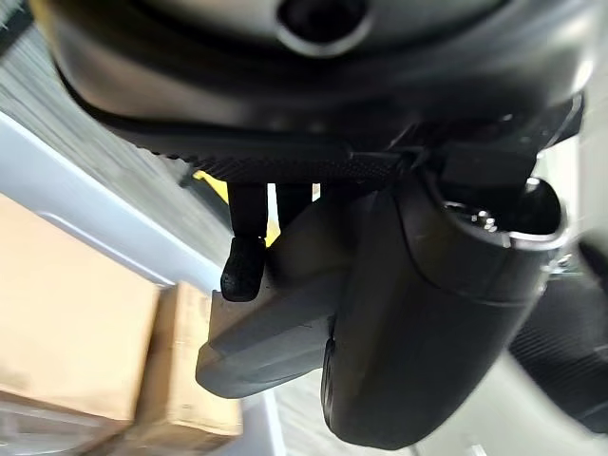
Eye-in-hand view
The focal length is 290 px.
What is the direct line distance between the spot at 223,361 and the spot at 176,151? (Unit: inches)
4.7
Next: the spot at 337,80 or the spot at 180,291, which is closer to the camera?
spot at 337,80
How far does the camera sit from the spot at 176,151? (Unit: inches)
2.3
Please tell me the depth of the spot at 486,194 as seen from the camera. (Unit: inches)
2.3
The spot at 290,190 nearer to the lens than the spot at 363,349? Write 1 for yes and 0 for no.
0
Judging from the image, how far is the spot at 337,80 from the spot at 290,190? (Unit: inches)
3.3
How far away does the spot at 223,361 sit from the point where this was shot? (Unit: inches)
5.7
